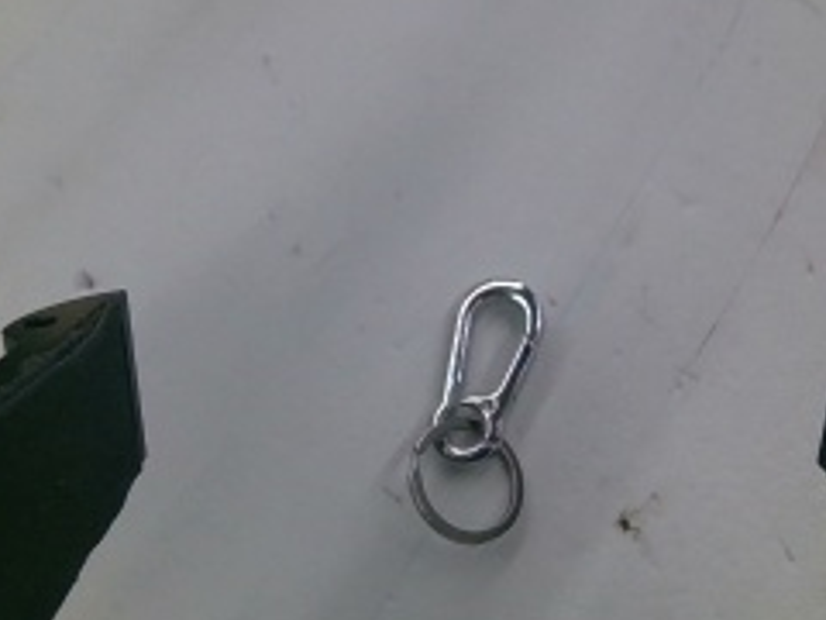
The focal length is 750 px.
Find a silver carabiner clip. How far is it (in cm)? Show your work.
Position in the image: (469, 415)
Endpoints: (459, 538), (489, 285)
Size in the image = √((489 - 459)² + (538 - 285)²) = 255 px
True size ≈ 6.4 cm
Distance = focal length · true size / size in the image = 750 · 6.4 / 255 = 18.8 cm
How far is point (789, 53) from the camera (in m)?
0.220
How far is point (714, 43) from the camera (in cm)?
22.1
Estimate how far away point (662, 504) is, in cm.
17.7
